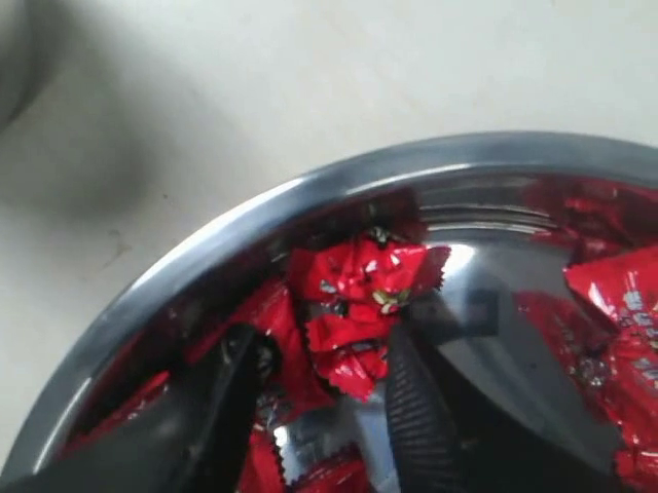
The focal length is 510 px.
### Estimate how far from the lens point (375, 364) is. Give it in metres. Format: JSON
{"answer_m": 0.127}

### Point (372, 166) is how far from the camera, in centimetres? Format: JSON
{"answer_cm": 10.0}

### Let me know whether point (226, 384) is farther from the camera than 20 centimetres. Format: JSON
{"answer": false}

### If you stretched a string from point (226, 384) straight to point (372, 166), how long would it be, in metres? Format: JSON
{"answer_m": 0.049}

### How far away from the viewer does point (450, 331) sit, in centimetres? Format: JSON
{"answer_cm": 14.3}

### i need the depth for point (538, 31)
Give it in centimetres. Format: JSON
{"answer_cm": 13.8}

